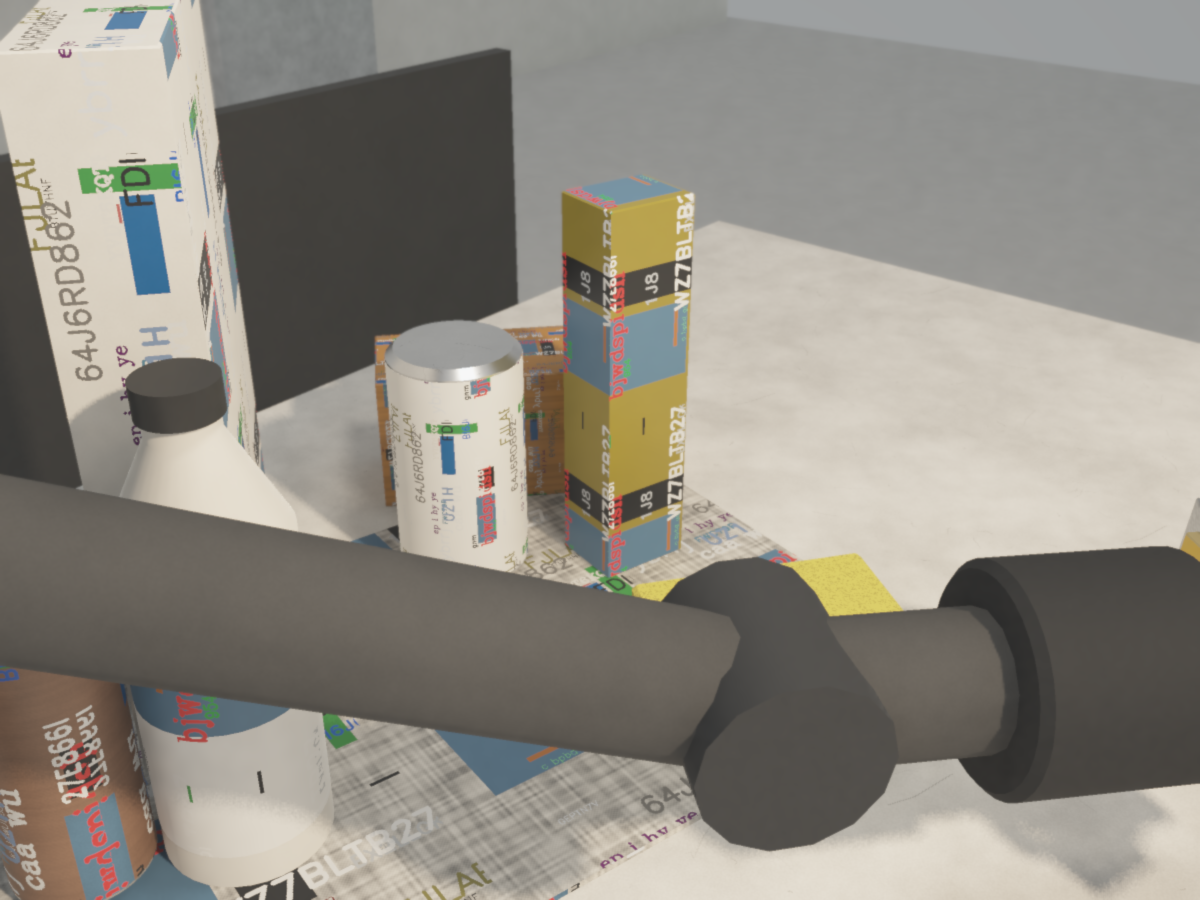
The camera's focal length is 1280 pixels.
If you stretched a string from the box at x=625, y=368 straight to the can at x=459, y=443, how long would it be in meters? 0.09 m
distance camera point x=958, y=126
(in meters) 3.90 m
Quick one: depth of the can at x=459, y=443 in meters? 0.60 m
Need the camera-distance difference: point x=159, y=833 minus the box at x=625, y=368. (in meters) -0.10 m
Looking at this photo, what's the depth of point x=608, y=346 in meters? 0.59 m
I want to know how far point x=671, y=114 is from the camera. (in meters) 4.02 m
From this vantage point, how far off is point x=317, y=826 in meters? 0.49 m
